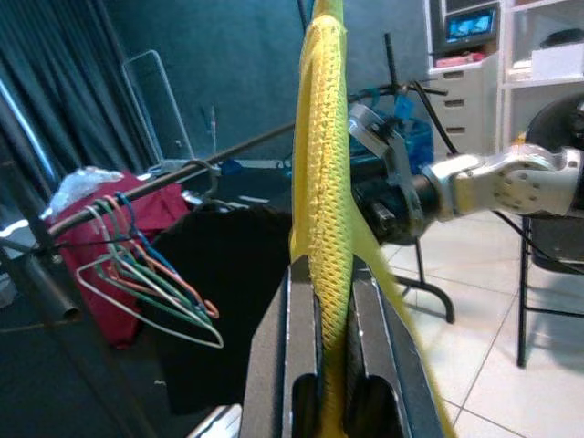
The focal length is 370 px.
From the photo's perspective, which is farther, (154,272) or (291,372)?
(154,272)

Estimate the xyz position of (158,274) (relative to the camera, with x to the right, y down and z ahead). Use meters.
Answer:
(-0.231, 0.100, 0.629)

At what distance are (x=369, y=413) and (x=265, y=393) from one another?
20mm

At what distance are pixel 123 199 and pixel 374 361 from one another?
681mm

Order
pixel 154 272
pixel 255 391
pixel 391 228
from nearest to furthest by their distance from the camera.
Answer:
pixel 255 391
pixel 391 228
pixel 154 272

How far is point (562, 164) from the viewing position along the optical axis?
1.076 feet

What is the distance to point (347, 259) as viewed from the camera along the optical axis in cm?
8.1

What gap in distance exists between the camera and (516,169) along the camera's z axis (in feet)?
1.104

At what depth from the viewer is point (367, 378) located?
0.216 feet

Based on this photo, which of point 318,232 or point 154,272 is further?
point 154,272

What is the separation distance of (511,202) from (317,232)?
0.337m

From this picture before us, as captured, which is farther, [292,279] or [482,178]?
[482,178]

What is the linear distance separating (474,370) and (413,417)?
1.251 m

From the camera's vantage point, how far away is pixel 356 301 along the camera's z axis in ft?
0.251

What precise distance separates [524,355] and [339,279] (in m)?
1.287

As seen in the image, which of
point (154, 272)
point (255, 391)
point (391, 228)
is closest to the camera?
point (255, 391)

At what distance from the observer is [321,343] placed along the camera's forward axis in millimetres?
72

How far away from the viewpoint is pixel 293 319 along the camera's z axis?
0.240ft

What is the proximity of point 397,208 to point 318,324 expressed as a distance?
0.966ft

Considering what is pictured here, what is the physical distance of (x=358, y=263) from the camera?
0.280 feet

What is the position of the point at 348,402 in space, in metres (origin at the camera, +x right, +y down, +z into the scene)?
(0.011, 0.037, 0.073)

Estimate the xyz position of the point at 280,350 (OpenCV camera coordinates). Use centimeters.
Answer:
(-0.3, 2.5, 6.9)

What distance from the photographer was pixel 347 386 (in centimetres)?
7.5
